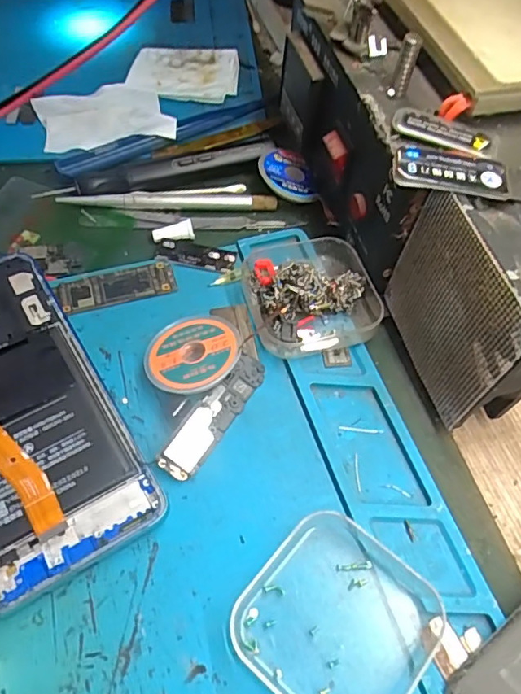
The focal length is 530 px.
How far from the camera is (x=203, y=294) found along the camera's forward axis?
0.281m

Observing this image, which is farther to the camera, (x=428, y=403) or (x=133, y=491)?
(x=428, y=403)

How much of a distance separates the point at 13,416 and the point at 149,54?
0.911ft

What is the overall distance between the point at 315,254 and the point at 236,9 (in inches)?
10.27

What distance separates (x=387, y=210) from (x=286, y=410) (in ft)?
0.333

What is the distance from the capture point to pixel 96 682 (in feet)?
0.614

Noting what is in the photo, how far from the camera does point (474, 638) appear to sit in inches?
7.92

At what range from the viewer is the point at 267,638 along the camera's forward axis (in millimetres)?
196

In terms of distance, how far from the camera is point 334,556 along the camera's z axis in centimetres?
21.2

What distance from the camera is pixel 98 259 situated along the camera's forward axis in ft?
0.965

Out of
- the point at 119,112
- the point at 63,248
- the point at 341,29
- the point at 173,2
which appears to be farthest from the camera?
the point at 173,2

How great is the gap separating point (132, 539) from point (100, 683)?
0.049 metres

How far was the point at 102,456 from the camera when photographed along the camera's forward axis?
8.84 inches

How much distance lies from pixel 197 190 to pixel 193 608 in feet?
0.739

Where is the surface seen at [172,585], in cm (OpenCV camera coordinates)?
(-3.4, 9.2, 20.5)

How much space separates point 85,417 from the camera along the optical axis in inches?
9.14

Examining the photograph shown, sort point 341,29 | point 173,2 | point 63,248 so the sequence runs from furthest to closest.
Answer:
point 173,2
point 63,248
point 341,29

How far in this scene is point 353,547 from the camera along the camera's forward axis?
0.696 ft

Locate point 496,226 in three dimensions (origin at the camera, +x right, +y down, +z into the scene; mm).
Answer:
(88, -45, 199)

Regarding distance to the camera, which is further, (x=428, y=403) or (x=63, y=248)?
(x=63, y=248)

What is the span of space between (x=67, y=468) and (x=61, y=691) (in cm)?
7.9

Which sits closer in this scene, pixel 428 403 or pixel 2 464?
pixel 2 464

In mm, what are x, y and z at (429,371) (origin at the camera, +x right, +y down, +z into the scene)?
(78, 11, 244)
